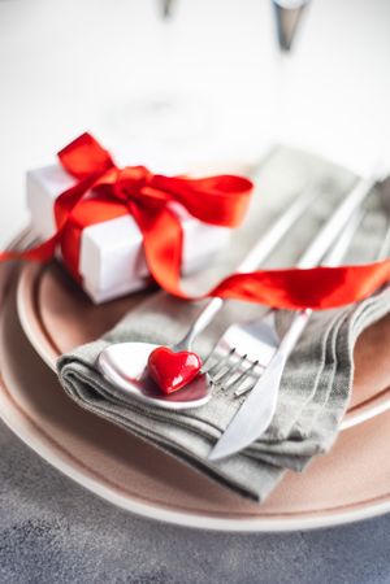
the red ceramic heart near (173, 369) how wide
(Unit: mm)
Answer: 22 mm
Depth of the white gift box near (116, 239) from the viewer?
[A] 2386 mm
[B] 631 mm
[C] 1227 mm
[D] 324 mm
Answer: [B]
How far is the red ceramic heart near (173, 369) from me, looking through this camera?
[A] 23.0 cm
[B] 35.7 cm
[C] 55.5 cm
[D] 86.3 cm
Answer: [C]
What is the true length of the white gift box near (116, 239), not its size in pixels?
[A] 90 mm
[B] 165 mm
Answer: [A]
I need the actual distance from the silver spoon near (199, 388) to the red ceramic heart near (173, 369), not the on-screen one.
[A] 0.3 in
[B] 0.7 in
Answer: [B]
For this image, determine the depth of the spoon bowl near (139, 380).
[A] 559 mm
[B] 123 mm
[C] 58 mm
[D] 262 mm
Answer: [A]
